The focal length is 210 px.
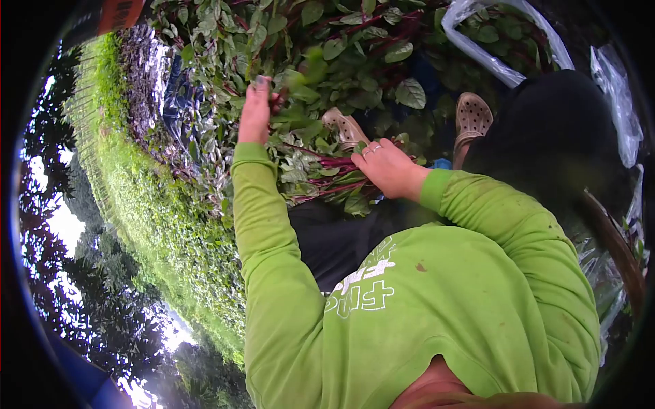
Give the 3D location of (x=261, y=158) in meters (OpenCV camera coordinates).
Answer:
(-0.132, -0.074, 0.333)

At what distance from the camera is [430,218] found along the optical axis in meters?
0.349

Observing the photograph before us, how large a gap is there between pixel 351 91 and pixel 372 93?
0.061 meters

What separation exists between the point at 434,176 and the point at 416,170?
0.049 metres

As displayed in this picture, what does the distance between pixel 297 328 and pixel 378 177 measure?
0.300 meters

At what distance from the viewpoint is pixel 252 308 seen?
0.233 metres

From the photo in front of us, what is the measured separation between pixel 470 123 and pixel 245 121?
0.514 metres

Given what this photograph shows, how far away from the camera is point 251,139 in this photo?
0.324 meters

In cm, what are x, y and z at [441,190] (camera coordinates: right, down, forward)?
(15.2, -1.7, 28.7)

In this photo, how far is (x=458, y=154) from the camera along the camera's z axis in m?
0.475

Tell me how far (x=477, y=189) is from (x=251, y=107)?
390 mm

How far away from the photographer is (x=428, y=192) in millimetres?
306

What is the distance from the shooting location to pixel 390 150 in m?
0.387

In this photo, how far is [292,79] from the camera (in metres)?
0.315

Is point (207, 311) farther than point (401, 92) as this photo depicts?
Yes

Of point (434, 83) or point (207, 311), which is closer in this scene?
point (434, 83)

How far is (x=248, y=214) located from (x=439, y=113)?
0.524 metres

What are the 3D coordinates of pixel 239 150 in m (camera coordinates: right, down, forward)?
(-0.172, -0.090, 0.326)

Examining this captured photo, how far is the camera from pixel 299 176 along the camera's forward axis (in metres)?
0.550

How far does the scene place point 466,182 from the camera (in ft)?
0.853
